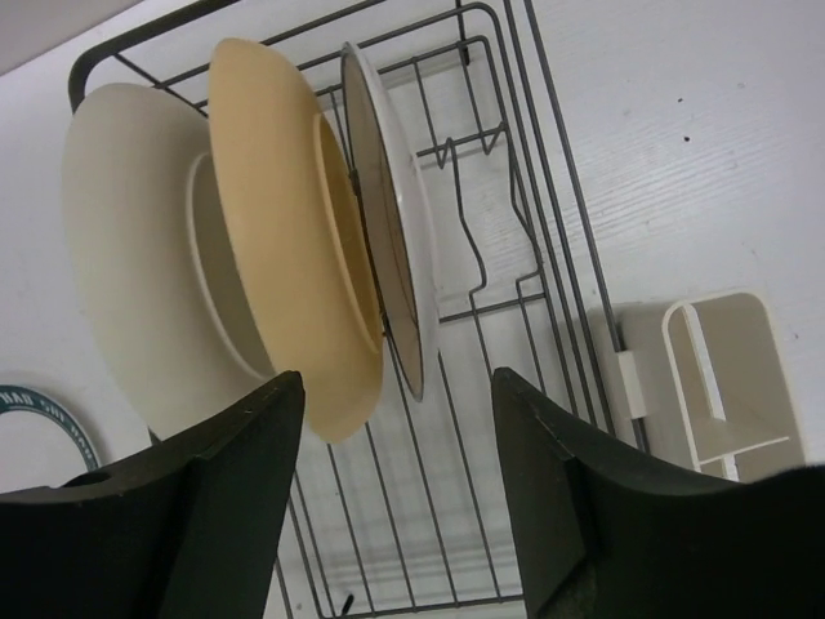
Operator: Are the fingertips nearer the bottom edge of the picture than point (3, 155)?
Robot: Yes.
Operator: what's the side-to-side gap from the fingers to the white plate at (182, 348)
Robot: 0.086 m to the left.
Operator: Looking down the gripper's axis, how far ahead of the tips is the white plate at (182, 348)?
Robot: Around 0.037 m.
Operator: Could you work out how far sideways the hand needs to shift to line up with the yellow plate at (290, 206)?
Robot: 0.038 m to the left.
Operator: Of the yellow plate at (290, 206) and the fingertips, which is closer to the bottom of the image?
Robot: The fingertips.
